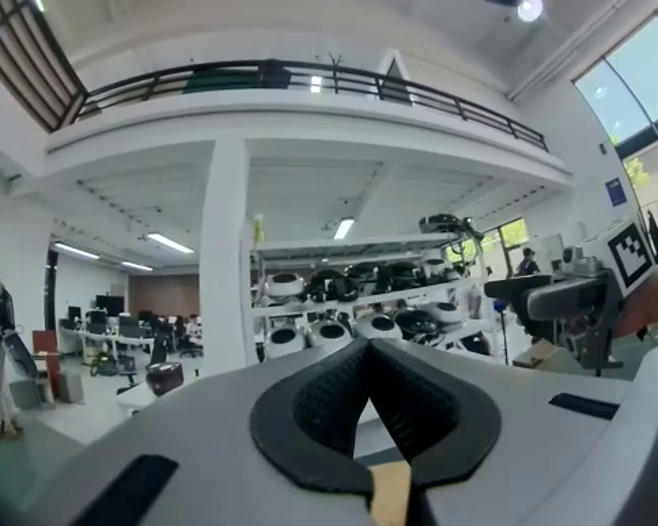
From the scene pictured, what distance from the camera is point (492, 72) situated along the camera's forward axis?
7.795ft

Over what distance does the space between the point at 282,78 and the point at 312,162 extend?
1028 mm

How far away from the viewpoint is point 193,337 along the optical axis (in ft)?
17.123

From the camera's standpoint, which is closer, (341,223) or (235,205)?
(235,205)

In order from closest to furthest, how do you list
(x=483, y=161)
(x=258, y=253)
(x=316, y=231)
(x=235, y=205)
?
1. (x=235, y=205)
2. (x=258, y=253)
3. (x=483, y=161)
4. (x=316, y=231)

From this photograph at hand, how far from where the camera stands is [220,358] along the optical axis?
46.17 inches

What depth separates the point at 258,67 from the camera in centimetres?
167.4

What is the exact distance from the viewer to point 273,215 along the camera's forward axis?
339.9cm

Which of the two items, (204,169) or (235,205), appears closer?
(235,205)

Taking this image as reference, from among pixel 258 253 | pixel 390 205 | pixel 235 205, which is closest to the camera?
pixel 235 205

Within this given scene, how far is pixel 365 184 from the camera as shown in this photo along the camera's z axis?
2.637 metres

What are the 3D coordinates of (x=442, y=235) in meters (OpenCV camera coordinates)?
(0.978, -0.222, 1.595)

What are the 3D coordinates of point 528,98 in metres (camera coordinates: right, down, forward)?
(4.343, -3.616, 2.372)

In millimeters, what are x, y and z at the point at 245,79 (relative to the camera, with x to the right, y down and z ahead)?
(-980, -1902, 1660)

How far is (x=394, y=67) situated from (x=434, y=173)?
82.54 inches

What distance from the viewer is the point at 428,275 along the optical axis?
1585mm

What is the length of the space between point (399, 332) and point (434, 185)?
2504 millimetres

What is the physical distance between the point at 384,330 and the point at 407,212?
9.794 feet

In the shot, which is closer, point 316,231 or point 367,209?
point 367,209

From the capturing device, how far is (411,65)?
2.300 metres

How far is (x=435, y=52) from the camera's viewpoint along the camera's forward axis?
2.228 m

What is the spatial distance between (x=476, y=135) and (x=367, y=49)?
2.775m

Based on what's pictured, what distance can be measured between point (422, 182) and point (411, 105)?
1162mm
